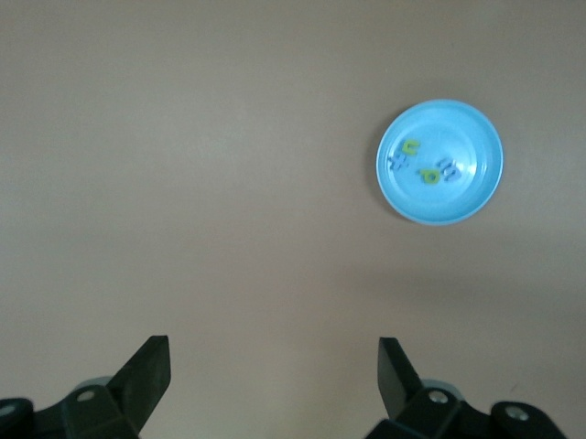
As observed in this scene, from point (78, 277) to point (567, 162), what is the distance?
35.65 inches

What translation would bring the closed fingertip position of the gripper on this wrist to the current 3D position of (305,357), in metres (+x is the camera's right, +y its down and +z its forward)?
(0.028, 0.189, 0.500)

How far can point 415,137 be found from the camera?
590 millimetres

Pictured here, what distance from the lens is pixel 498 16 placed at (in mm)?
563

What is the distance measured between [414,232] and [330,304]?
0.20m

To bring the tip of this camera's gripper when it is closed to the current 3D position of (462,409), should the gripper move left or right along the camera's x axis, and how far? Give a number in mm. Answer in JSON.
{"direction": "right", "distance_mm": 58}

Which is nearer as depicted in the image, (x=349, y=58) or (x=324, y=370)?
(x=349, y=58)

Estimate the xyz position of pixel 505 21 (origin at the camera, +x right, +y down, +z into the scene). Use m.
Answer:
(0.336, -0.324, 0.563)

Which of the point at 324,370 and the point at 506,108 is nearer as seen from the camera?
the point at 506,108

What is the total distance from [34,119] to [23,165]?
0.298 feet

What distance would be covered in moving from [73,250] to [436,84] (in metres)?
0.73

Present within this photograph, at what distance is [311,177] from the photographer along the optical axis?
62.4 centimetres

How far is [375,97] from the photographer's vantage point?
1.958ft

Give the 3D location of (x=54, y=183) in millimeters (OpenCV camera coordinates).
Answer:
(-464, -77, 676)

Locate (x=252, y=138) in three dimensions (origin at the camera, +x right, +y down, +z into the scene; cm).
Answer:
(-7.7, -15.0, 62.7)

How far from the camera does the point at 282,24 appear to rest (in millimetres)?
599

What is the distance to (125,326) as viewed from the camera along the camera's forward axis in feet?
2.28

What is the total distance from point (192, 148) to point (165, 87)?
11.9cm

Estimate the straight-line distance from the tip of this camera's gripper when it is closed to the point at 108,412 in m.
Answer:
0.08

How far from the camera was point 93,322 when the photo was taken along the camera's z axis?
70.2cm

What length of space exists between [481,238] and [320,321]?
1.043 feet

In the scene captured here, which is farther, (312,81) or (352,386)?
(352,386)

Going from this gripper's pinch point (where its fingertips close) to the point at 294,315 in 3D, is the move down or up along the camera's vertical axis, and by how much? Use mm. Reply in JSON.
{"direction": "down", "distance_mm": 107}

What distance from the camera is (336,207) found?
62.5 cm

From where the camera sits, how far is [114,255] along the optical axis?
0.68 metres
